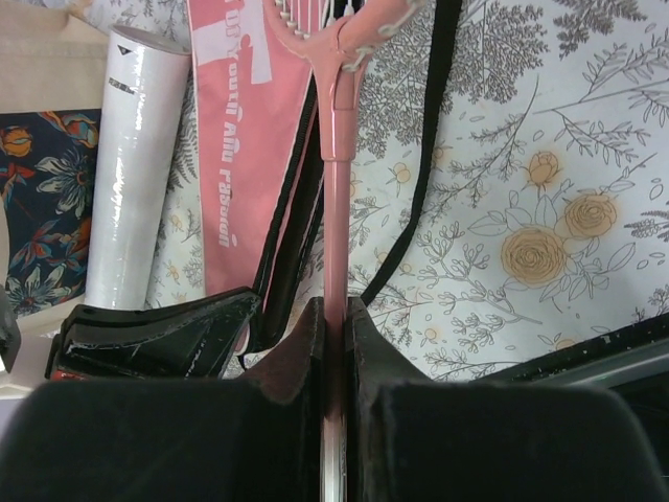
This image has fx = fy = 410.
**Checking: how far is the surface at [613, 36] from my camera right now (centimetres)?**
about 21.9 centimetres

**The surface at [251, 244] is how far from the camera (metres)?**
about 0.333 metres

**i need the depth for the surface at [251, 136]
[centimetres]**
about 31.6 centimetres

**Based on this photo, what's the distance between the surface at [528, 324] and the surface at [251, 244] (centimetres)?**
about 21.5 centimetres

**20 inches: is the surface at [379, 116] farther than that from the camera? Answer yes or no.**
no

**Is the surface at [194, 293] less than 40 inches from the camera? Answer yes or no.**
yes

